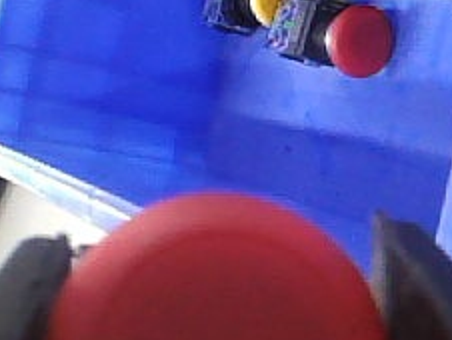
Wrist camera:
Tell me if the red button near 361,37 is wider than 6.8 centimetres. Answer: No
